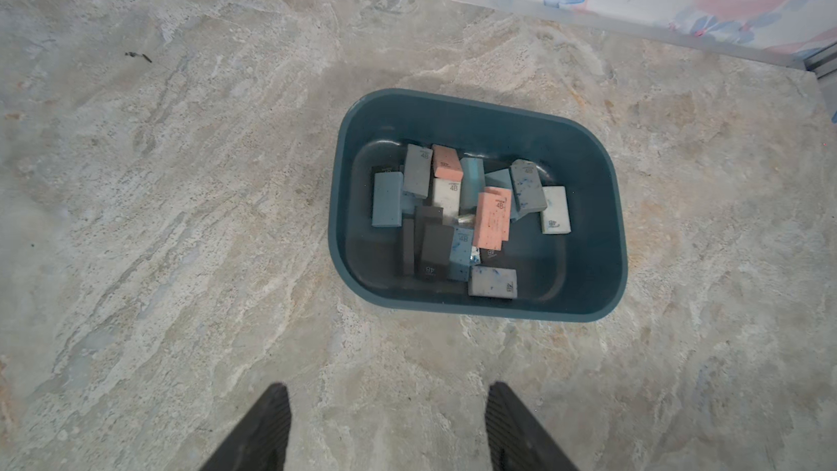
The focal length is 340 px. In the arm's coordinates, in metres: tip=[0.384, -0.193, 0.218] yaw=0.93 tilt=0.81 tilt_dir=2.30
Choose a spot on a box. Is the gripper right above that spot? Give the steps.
Box: at (581, 250)
Where the gripper would land: (342, 348)
Gap right in the picture ≈ 0.218 m
Gap up in the picture ≈ 0.077 m
Picture right, in the arm's axes = (cos(yaw), sin(yaw)) = (cos(0.93), sin(0.93)) = (0.598, 0.802)
Picture up, in the arm's axes = (-sin(yaw), cos(yaw)) = (-0.802, 0.598)
Move = gap right * picture right + gap up * picture up = 0.218 * (0.598, 0.802) + 0.077 * (-0.802, 0.598) = (0.069, 0.221) m
Target = tip + move = (0.384, -0.193) + (0.069, 0.221) = (0.453, 0.028) m
Length of the move = sqrt(0.069^2 + 0.221^2) = 0.232 m
Lined up (within 0.02 m)? 0.232 >= 0.02, so no
